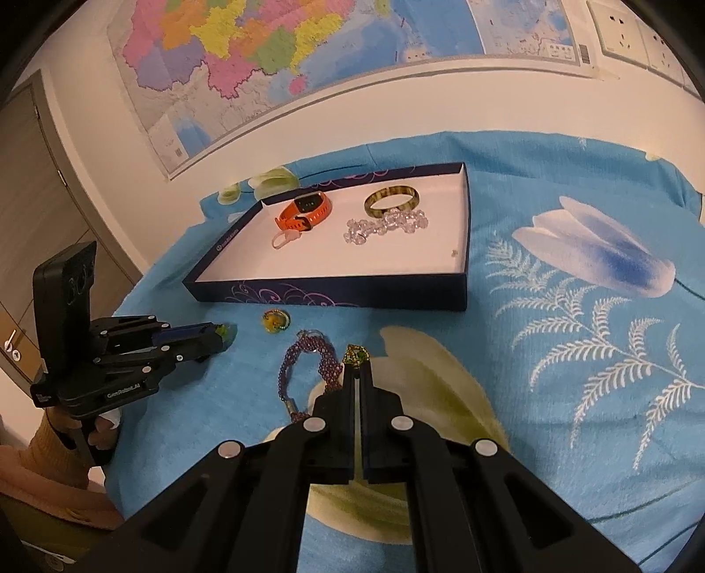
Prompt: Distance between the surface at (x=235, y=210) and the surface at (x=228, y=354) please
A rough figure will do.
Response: 440 mm.

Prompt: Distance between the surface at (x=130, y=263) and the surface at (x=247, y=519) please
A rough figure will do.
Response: 1523 mm.

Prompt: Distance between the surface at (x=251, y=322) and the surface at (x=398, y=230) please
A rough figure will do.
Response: 158 mm.

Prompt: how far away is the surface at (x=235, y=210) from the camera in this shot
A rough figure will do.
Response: 534 mm.

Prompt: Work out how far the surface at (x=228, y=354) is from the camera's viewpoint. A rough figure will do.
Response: 209 mm.

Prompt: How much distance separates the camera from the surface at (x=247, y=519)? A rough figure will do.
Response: 40 mm.

